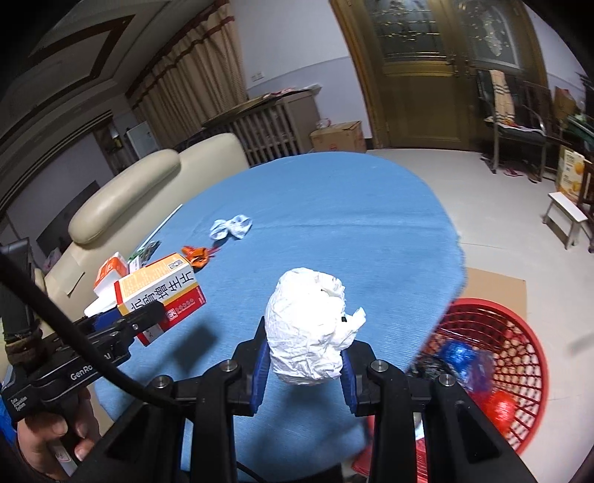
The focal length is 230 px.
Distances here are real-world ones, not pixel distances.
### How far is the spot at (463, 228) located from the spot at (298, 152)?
About 166.0 cm

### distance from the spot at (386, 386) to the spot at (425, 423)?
About 2.3 cm

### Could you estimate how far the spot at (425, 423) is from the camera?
About 5.6 cm

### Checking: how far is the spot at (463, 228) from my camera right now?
About 108.6 cm

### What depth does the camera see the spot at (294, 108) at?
About 185.4 cm

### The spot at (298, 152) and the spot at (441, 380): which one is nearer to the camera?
The spot at (441, 380)

